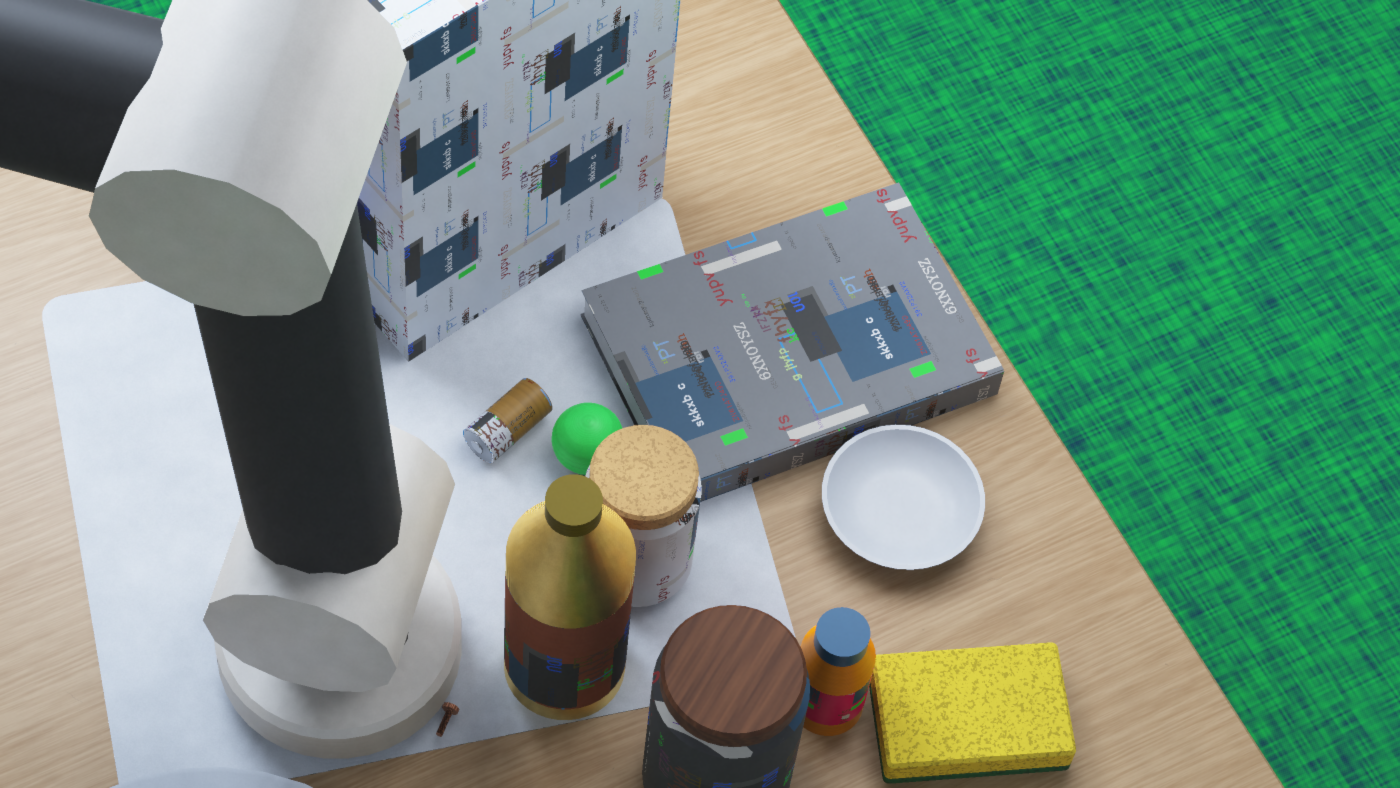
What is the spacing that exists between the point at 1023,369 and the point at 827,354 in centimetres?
101.4

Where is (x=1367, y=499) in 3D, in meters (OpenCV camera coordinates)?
(0.606, 0.096, 2.773)

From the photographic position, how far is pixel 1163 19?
3.036 m

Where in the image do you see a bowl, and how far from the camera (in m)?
(903, 497), 1.813 m

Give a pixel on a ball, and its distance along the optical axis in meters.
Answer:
(582, 434), 1.778 meters

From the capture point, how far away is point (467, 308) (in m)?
1.842

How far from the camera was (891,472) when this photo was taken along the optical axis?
1821 millimetres

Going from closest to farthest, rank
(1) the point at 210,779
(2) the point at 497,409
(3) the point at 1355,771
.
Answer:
1. (1) the point at 210,779
2. (2) the point at 497,409
3. (3) the point at 1355,771

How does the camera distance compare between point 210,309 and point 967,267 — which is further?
point 967,267

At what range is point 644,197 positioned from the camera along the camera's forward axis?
1896mm

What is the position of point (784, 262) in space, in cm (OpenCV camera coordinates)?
(5.2, -8.0, 186.2)

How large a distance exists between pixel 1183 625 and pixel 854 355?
3.134ft

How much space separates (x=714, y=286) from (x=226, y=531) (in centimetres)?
32.7

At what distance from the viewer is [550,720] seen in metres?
1.730

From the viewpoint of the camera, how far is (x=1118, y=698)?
69.29 inches

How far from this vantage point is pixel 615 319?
1833 millimetres

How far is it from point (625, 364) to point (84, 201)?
358 millimetres

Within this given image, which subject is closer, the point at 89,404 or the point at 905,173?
the point at 89,404

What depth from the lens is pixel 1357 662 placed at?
2689mm
